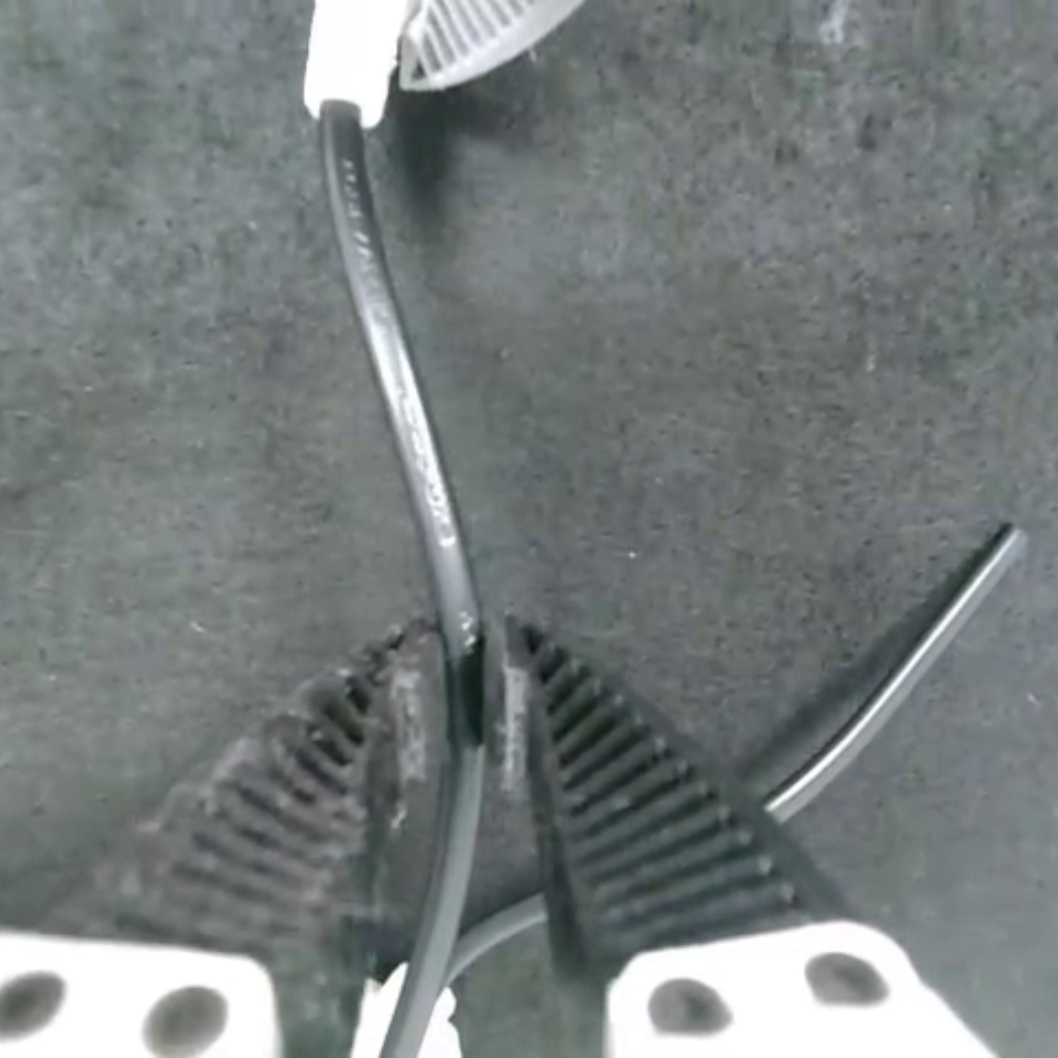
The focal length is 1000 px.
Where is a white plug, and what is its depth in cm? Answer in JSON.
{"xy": [351, 65], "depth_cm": 13.2}
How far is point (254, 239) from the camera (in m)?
0.155
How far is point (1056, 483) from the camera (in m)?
0.180
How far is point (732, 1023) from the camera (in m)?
0.072
